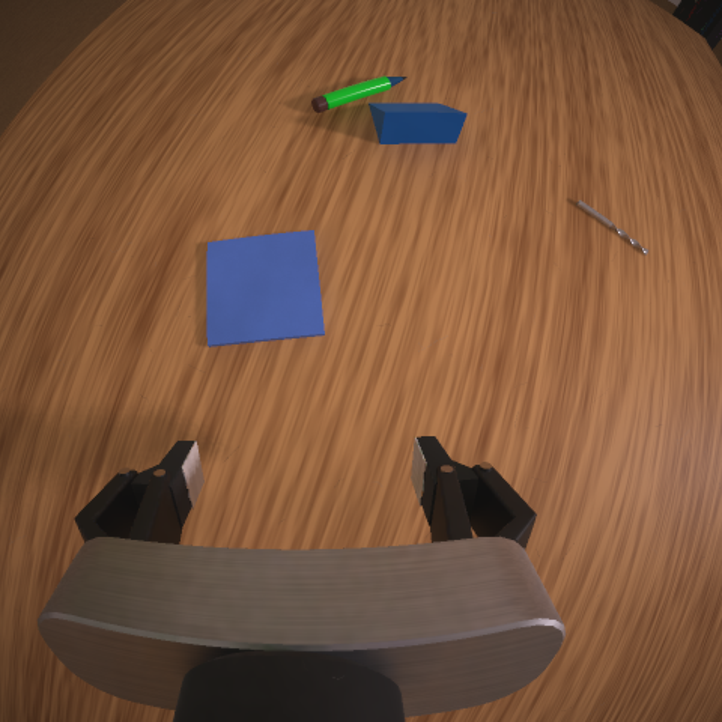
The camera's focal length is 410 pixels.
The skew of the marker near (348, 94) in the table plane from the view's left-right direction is 31 deg.
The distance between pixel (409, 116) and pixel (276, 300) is 6.3 inches.
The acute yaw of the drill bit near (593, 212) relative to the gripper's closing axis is 31 deg.
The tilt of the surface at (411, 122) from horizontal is 90 deg.
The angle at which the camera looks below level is 76 deg.
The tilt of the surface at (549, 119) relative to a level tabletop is 0 deg.
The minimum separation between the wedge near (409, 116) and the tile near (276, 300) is 3.7 inches.
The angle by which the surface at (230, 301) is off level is 0 deg.
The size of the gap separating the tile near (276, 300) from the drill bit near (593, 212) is 8.2 inches.
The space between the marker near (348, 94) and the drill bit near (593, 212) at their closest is 6.8 inches.
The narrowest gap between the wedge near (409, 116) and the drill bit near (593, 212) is 4.2 inches.
